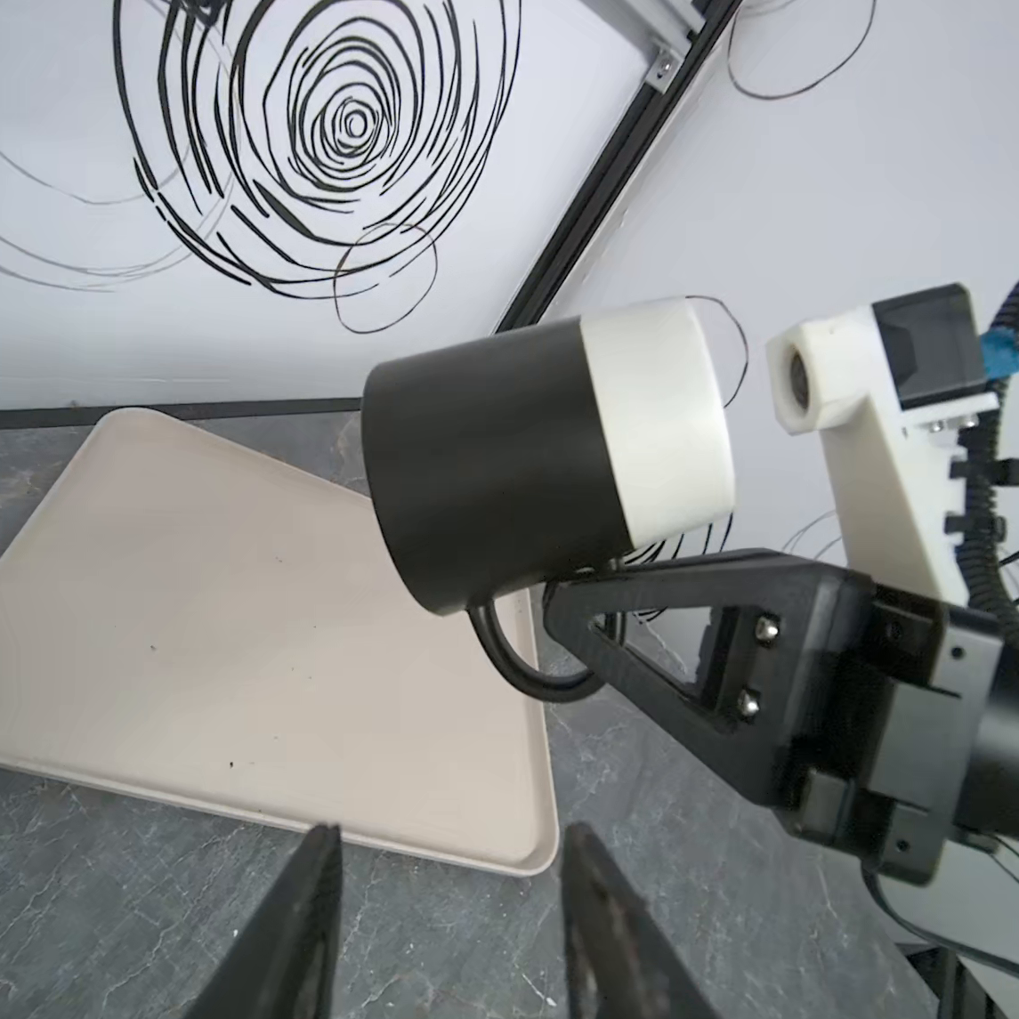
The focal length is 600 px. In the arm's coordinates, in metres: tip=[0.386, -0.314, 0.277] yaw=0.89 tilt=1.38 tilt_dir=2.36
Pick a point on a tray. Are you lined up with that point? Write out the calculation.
Tray: at (205, 630)
Spot straight below the gripper: below the picture
Error right in the picture ≈ -0.040 m
Error up in the picture ≈ 0.218 m
Picture right, in the arm's axes = (cos(yaw), sin(yaw)) = (cos(0.89), sin(0.89)) = (0.629, 0.777)
Picture up, in the arm's axes = (-sin(yaw), cos(yaw)) = (-0.777, 0.629)
Move = error right × picture right + error up × picture up = -0.040 × (0.629, 0.777) + 0.218 × (-0.777, 0.629) = (-0.195, 0.106) m
Goal = tip + move = (0.386, -0.314) + (-0.195, 0.106) = (0.191, -0.208) m
Distance to move = √((-0.195)² + 0.106²) = 0.222 m
Lined up (within 0.02 m)? 0.222 ≥ 0.02, so no
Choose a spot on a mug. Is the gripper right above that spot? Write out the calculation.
Mug: at (547, 446)
Spot straight below the gripper: below the picture
Error right in the picture ≈ 0.023 m
Error up in the picture ≈ 0.102 m
Picture right, in the arm's axes = (cos(yaw), sin(yaw)) = (cos(0.89), sin(0.89)) = (0.629, 0.777)
Picture up, in the arm's axes = (-sin(yaw), cos(yaw)) = (-0.777, 0.629)
Move = error right × picture right + error up × picture up = 0.023 × (0.629, 0.777) + 0.102 × (-0.777, 0.629) = (-0.065, 0.082) m
Goal = tip + move = (0.386, -0.314) + (-0.065, 0.082) = (0.321, -0.232) m
Distance to move = √((-0.065)² + 0.082²) = 0.105 m
Lined up (within 0.02 m)? 0.105 ≥ 0.02, so no
